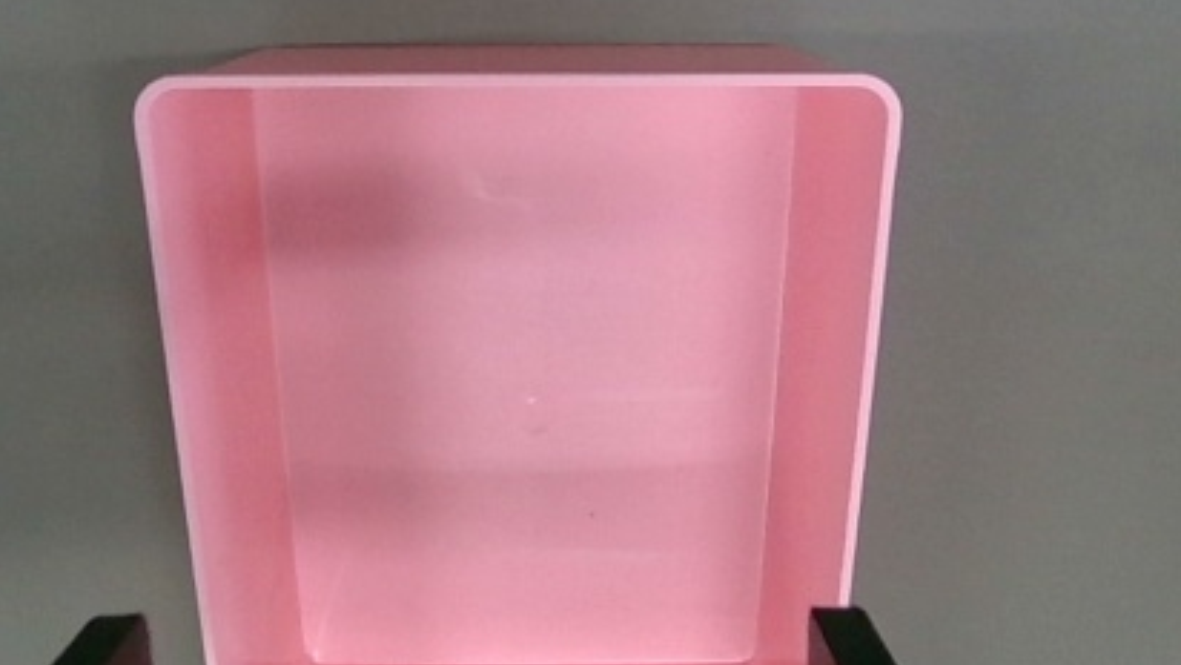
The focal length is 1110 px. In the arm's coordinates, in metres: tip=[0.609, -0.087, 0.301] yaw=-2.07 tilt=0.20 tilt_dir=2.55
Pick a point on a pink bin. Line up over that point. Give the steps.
Pink bin: pixel (520, 319)
Where the gripper would land: (532, 139)
Error right in the image ≈ -0.007 m
Error up in the image ≈ -0.080 m
Image right, in the arm's axes = (cos(yaw), sin(yaw)) = (cos(-2.07), sin(-2.07)) = (-0.479, -0.878)
Image up, in the arm's axes = (-sin(yaw), cos(yaw)) = (0.878, -0.479)
Move = error right × image right + error up × image up = -0.007 × (-0.479, -0.878) + (-0.080) × (0.878, -0.479) = (-0.067, 0.044) m
Target = tip + move = (0.609, -0.087) + (-0.067, 0.044) = (0.542, -0.043) m
Distance to move = √((-0.067)² + 0.044²) = 0.080 m
Already lined up (within 0.02 m)? 0.080 ≥ 0.02, so no
